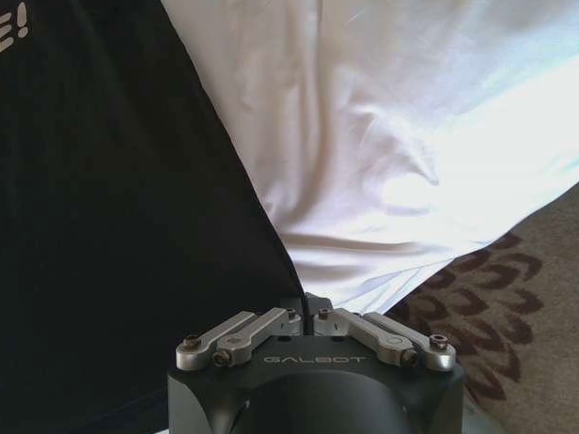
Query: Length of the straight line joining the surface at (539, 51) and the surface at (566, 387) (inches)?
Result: 37.9in
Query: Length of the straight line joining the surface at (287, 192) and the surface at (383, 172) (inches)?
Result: 3.1in
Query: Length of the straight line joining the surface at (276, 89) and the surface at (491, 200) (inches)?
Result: 8.2in
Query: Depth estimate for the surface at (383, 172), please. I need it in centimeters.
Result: 29.6cm
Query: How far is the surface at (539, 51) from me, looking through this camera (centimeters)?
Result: 27.6cm
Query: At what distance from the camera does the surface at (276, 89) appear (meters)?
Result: 0.288m
